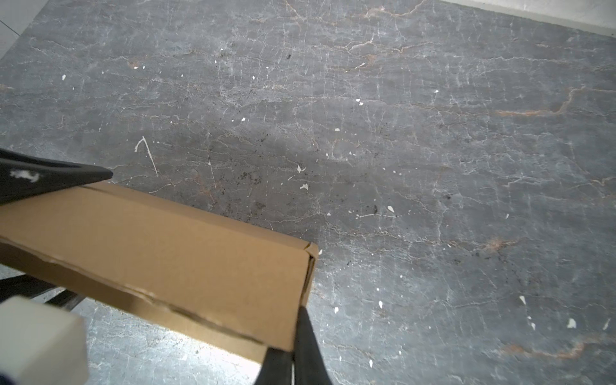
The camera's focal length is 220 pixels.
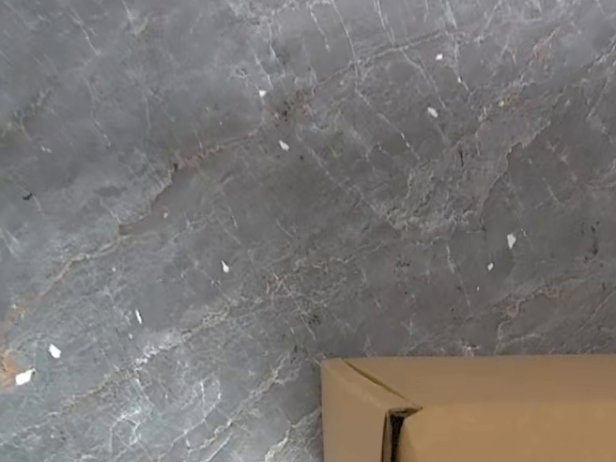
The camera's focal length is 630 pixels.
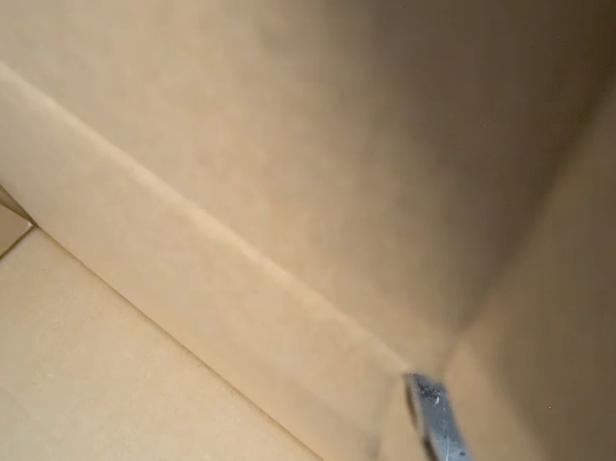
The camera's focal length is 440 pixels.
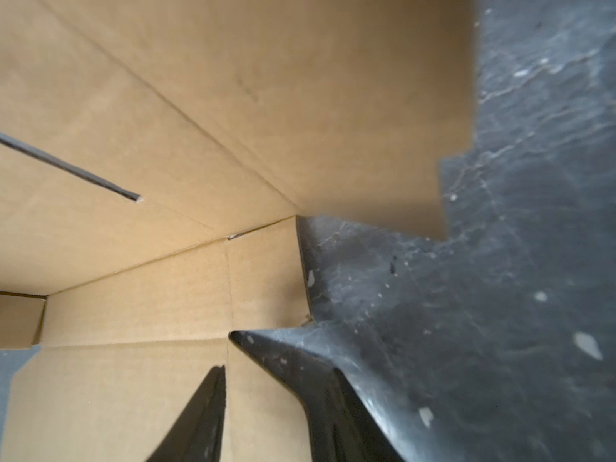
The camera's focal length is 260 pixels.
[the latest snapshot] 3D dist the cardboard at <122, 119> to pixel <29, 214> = 0.083 meters
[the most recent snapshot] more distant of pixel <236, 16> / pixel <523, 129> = pixel <523, 129>
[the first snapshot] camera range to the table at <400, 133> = 0.295 meters
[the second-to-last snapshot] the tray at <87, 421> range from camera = 0.250 meters
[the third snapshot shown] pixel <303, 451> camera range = 0.222 meters
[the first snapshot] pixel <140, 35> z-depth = 0.378 meters
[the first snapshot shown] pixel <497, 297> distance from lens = 0.239 meters
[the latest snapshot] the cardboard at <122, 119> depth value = 0.057 meters
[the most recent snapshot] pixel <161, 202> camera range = 0.095 meters
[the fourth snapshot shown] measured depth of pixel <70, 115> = 0.055 meters
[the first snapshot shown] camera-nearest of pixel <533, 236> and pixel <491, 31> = pixel <533, 236>
